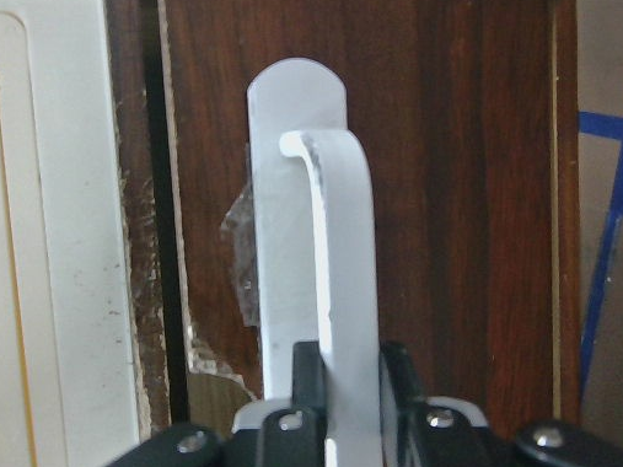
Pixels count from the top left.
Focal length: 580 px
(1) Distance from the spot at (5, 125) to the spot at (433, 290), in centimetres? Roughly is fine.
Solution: Approximately 18 centimetres.
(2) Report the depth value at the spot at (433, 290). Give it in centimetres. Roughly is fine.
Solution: That's 25 centimetres.
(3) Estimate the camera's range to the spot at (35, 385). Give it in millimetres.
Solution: I'd estimate 216 millimetres.
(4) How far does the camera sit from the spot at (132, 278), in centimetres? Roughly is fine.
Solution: 22 centimetres from the camera.
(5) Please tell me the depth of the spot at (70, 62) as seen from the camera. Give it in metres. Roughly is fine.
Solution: Roughly 0.21 metres.
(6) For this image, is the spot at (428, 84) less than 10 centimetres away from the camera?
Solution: nope
